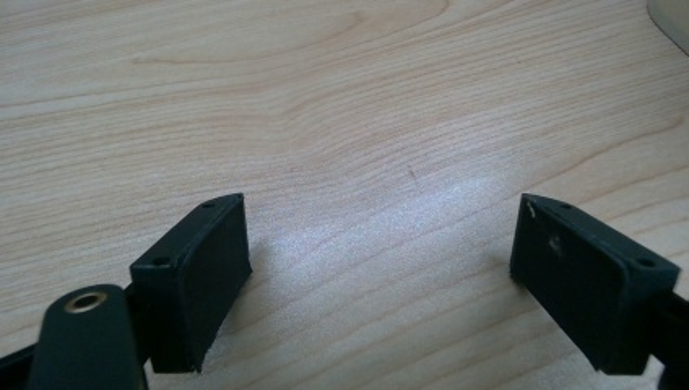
The z-distance from the camera to the point at (52, 25) is 154 mm.
The point at (36, 86) is at a depth of 137 mm.
The point at (52, 195) lies at roughly 114 mm from the camera.
The depth of the point at (551, 208) is 79 mm.
Seen from the camera, the point at (322, 34) lies at a depth of 152 mm.
Between the point at (416, 51) and the point at (626, 200), the one that comes first in depth is the point at (626, 200).
